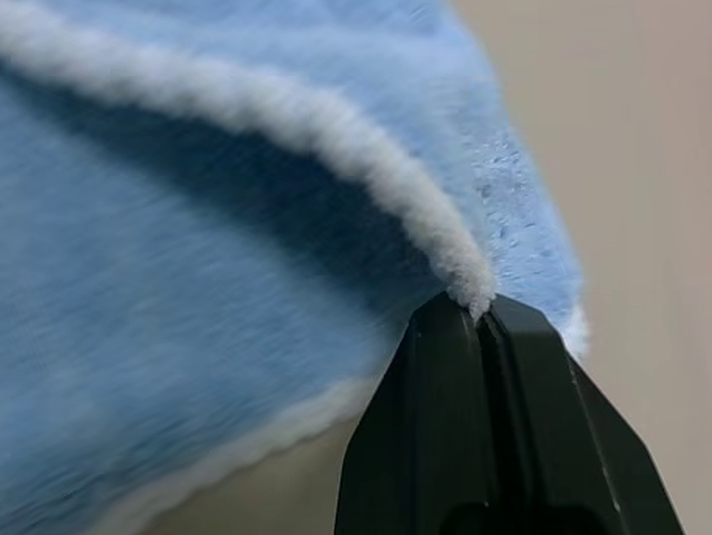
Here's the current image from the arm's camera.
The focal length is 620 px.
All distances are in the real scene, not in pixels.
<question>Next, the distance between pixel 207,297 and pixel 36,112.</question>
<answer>Estimated: 0.029 m.</answer>
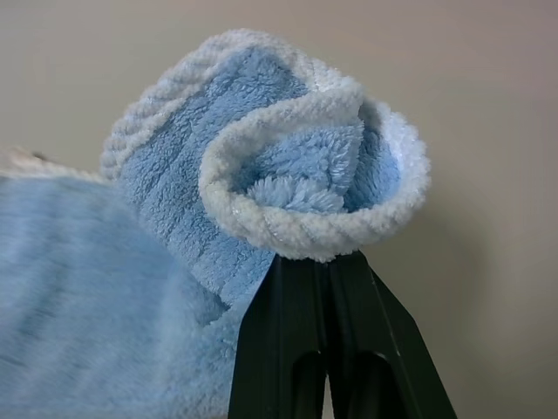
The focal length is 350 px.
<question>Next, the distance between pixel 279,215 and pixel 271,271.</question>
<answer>Estimated: 0.012 m.</answer>
